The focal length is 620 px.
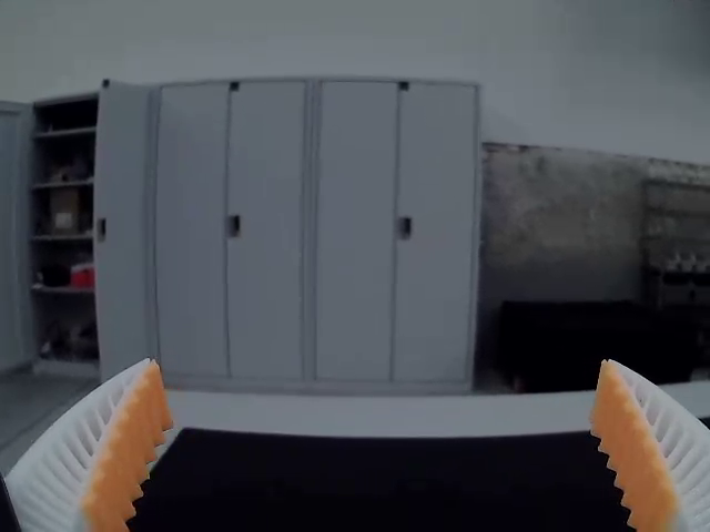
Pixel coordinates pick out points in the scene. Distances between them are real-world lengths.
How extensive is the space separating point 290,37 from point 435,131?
1.225 metres

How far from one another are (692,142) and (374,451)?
4126 millimetres

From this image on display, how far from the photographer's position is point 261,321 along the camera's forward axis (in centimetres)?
359.1

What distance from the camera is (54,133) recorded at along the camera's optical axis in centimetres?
343.4

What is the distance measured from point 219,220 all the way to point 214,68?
1.106m

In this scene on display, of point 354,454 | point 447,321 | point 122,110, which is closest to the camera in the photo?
point 354,454

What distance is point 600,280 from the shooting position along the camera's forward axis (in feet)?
13.505

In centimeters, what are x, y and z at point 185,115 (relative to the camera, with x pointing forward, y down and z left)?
(343.1, -98.2, 122.6)

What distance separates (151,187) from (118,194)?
296mm

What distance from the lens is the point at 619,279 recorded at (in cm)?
411.9

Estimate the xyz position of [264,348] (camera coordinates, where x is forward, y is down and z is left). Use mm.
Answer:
(3612, 432, 738)

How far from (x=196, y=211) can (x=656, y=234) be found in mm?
3165

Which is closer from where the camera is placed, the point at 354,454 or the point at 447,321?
the point at 354,454

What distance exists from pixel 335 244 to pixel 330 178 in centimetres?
38.3

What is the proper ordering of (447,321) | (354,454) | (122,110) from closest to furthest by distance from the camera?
(354,454) → (122,110) → (447,321)

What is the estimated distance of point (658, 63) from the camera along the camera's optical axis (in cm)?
390.2

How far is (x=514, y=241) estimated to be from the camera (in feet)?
13.357

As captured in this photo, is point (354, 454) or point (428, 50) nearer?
point (354, 454)

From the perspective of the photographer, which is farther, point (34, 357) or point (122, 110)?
point (34, 357)

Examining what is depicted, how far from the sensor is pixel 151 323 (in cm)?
355.7

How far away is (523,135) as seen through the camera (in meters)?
3.942

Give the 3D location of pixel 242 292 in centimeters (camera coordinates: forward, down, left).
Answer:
(356.6, 9.0, 86.2)

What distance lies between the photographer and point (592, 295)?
4.126m
